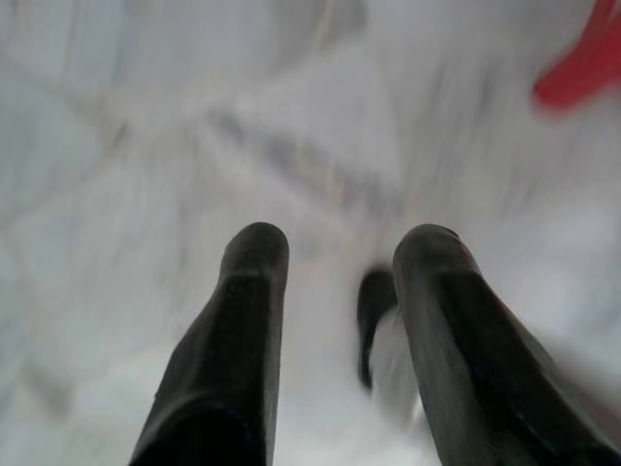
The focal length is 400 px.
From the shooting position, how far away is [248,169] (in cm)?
68.1

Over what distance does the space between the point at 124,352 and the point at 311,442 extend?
0.35m

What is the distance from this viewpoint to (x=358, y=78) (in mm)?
683

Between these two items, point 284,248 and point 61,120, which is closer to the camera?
point 284,248

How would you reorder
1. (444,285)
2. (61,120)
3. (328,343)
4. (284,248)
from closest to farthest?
(444,285)
(284,248)
(328,343)
(61,120)

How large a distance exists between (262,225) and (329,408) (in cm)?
61.0

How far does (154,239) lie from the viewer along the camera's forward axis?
68.5 centimetres

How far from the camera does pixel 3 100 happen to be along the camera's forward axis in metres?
0.81

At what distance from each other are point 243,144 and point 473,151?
0.39m

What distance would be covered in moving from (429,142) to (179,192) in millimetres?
436

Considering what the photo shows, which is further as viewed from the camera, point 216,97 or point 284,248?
point 216,97

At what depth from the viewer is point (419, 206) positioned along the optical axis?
25.85 inches

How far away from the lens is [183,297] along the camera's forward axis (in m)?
0.67

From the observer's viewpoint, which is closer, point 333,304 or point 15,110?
point 333,304

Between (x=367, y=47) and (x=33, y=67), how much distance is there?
26.96 inches

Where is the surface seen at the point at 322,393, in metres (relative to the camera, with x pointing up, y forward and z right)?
(-0.259, 0.642, 0.013)

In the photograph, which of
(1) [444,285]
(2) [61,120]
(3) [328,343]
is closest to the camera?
(1) [444,285]

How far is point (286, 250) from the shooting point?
0.10 metres

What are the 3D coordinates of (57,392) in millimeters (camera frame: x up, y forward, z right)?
(-273, 678, -443)

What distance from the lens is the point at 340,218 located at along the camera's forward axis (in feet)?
2.17

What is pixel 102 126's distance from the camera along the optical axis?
73.0 centimetres

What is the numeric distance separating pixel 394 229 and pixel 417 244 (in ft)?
1.87

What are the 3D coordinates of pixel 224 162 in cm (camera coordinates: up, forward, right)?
(12.4, 68.5, -15.6)
